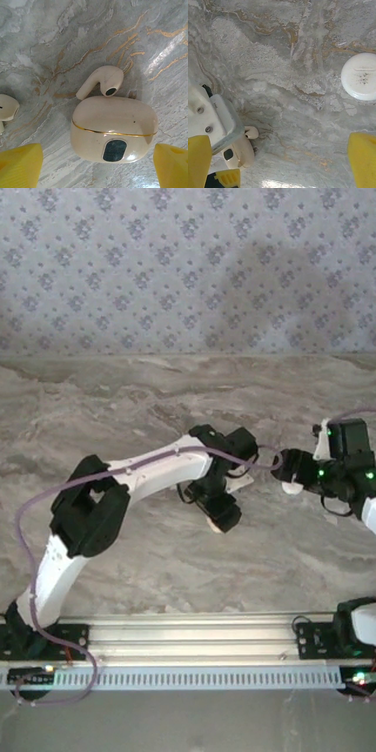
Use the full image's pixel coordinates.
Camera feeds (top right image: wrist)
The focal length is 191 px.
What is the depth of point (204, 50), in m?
0.335
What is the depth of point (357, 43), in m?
0.216
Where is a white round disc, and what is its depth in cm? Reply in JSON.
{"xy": [367, 76], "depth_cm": 18.9}
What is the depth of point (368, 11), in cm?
21.4
